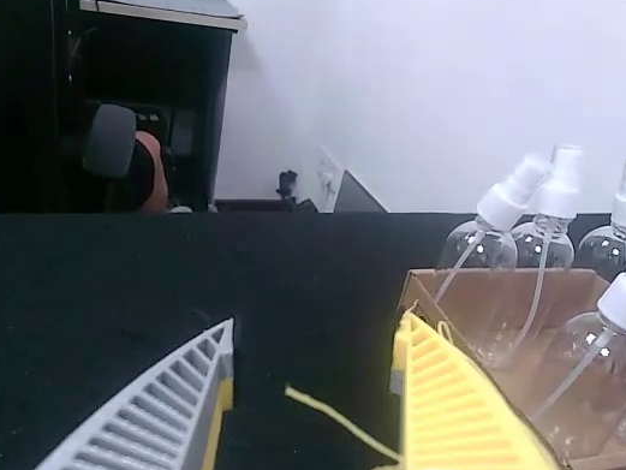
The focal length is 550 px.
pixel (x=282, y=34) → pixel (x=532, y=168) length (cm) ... 184.0
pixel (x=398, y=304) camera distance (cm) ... 43.0
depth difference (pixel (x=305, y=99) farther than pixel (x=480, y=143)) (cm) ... 95.0
